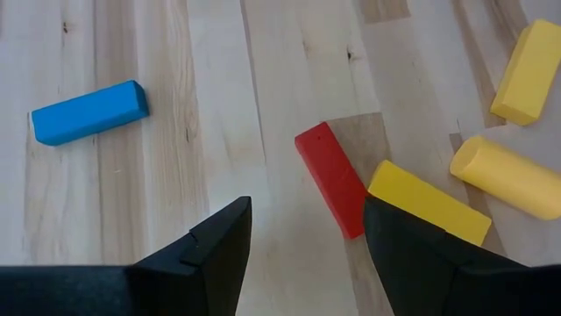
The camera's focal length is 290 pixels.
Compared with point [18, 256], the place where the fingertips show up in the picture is higher.
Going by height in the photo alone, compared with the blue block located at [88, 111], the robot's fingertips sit lower.
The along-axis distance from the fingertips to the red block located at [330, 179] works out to 7.2 cm.
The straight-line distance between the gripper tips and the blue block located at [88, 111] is 18.1 cm.
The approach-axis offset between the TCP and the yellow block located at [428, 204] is 6.2 cm.
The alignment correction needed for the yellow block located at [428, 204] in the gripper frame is 8.1 cm to the right and 3.1 cm down.
